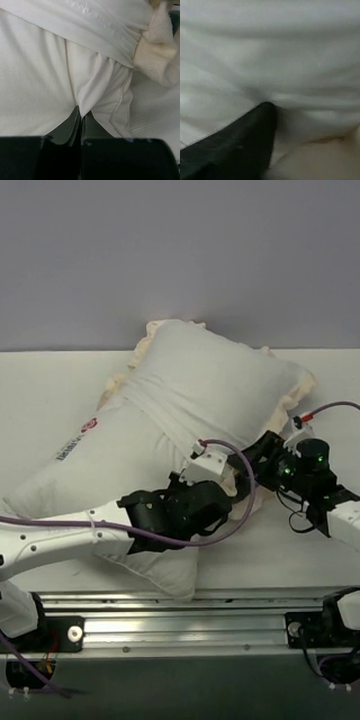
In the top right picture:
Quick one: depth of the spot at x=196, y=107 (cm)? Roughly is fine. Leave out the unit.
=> 15
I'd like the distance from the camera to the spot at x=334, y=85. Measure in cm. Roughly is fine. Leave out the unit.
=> 12
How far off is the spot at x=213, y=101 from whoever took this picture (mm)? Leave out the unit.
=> 144
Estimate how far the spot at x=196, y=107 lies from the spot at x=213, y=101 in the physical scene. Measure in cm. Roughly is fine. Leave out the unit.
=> 1
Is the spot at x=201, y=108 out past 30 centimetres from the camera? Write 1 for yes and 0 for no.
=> 0
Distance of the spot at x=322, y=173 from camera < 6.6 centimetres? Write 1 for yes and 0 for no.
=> 0
